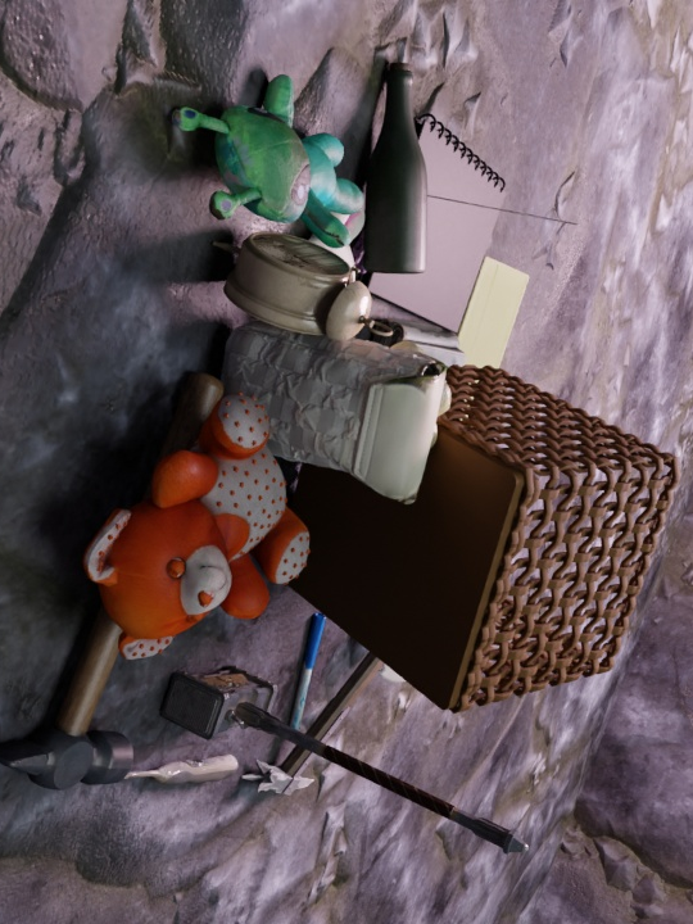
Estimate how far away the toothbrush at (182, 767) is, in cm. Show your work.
Opposite edges: (125, 778), (238, 764)
Real span across the line of sight ≈ 10.0 cm
Apparent span = √((238 − 125)² + (778 − 764)²) = 114 px
Focal length ≈ 1180 px
Depth = focal length × real span ÷ apparent span = 1180 × 10.0 ÷ 114 = 103.5 cm
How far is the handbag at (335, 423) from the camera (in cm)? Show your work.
Opposite edges: (224, 355), (437, 434)
Real span across the line of sight ≈ 17.6 cm
Apparent span = √((437 − 224)² + (434 − 355)²) = 227 px
Depth = focal length × real span ÷ apparent span = 1180 × 17.6 ÷ 227 = 91.5 cm
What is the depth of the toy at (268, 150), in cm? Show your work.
Opposite edges: (275, 76), (345, 246)
Real span across the line of sight ≈ 13.2 cm
Apparent span = √((345 − 275)² + (246 − 76)²) = 184 px
Depth = focal length × real span ÷ apparent span = 1180 × 13.2 ÷ 184 = 84.7 cm
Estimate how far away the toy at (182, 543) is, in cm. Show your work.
Opposite edges: (283, 471), (117, 647)
Real span across the line of sight ≈ 17.0 cm
Apparent span = √((283 − 117)² + (647 − 471)²) = 242 px
Depth = focal length × real span ÷ apparent span = 1180 × 17.0 ÷ 242 = 82.9 cm
